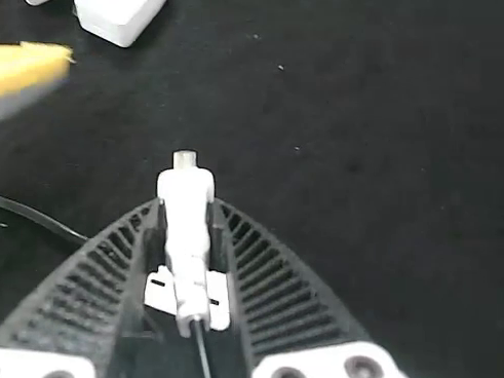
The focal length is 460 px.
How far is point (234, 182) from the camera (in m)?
0.210
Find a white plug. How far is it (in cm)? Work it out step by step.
Position in the image: (187, 186)
Endpoints: (185, 151), (185, 336)
Size in the image = 336 - 151 = 185 px
Actual size ~ 5.0 cm
Distance from the camera = focal length * actual size / size in the image = 460 * 5.0 / 185 = 12.4 cm
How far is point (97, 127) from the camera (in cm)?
22.1
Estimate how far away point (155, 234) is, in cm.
11.6
